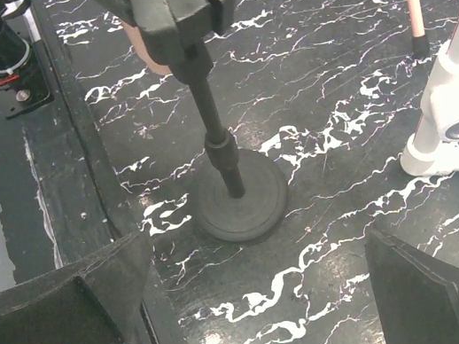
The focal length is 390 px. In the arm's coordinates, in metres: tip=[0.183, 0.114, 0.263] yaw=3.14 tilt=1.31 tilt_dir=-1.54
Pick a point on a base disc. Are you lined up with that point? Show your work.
Base disc: at (237, 219)
Spot straight below the gripper: (288, 316)
Gap right in the picture ≈ -0.049 m
Gap up in the picture ≈ 0.099 m
Picture right, in the arm's axes = (cos(yaw), sin(yaw)) = (cos(3.14), sin(3.14)) = (-1.000, 0.002)
Picture up, in the arm's axes = (-sin(yaw), cos(yaw)) = (-0.002, -1.000)
Move = gap right · picture right + gap up · picture up = -0.049 · (-1.000, 0.002) + 0.099 · (-0.002, -1.000) = (0.049, -0.099) m
New position = tip + move = (0.183, 0.114) + (0.049, -0.099) = (0.232, 0.015) m
Distance to move = √(0.049² + (-0.099)²) = 0.110 m
Lined up (within 0.02 m)? 0.110 ≥ 0.02, so no
